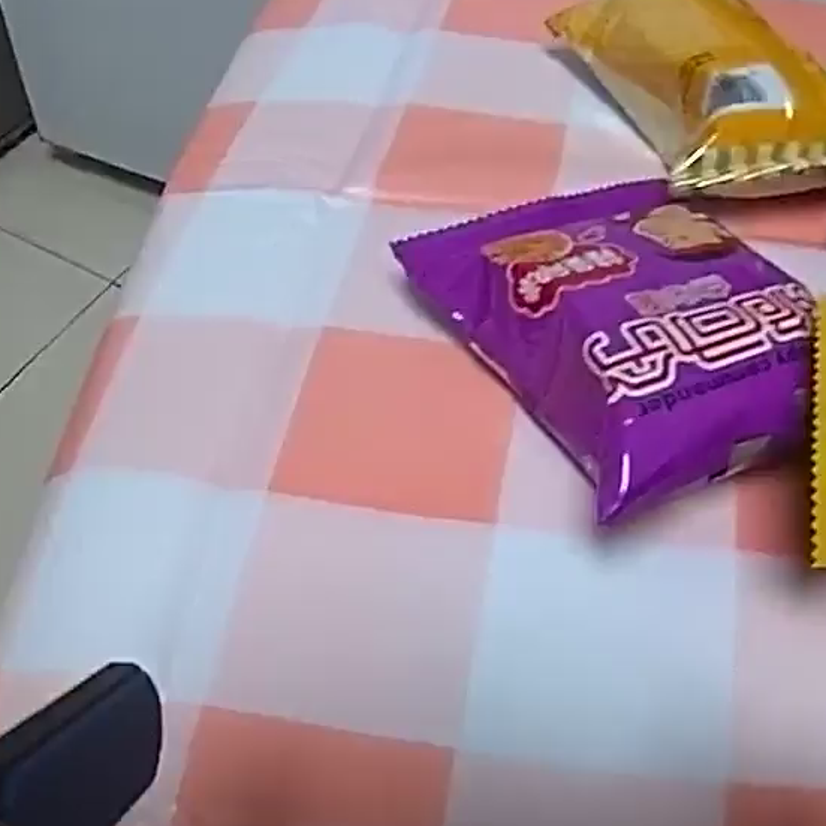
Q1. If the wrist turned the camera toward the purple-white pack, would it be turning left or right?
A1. right

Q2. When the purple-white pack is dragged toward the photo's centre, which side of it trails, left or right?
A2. right

